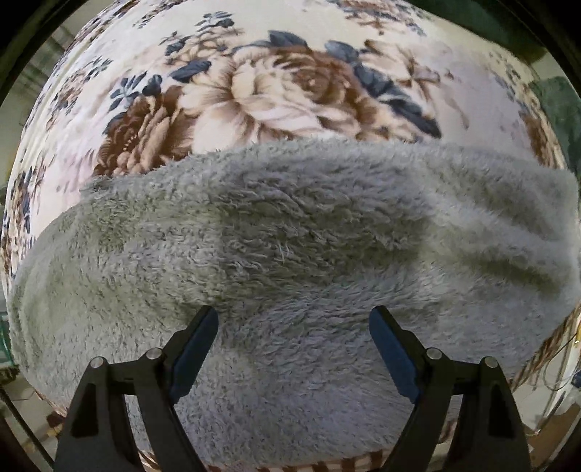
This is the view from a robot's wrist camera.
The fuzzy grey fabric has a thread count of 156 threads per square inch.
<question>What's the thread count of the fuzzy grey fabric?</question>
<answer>156 threads per square inch</answer>
<question>Depth estimate for pixel (275,363), please.</question>
<answer>5.0 inches</answer>
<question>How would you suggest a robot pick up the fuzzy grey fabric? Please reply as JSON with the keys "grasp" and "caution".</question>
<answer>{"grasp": "pinch a raised fold of the fabric between the fingers and lift slowly", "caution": "avoid catching the patterned cloth underneath"}</answer>
<question>Give the depth of pixel (164,114) relative to the camera.</question>
<answer>6.6 inches</answer>
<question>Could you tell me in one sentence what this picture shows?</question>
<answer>A fuzzy grey piece of fabric lies spread across a flower-patterned cloth, with two black gripper fingers reaching in from the bottom.</answer>
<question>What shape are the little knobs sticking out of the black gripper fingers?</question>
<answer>Small and rounded</answer>
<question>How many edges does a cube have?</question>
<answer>12 edges</answer>
<question>Please report how much more distance separates the camera from the floral blanket near (261,98) than from the point near (290,261).</question>
<answer>1.5 inches</answer>
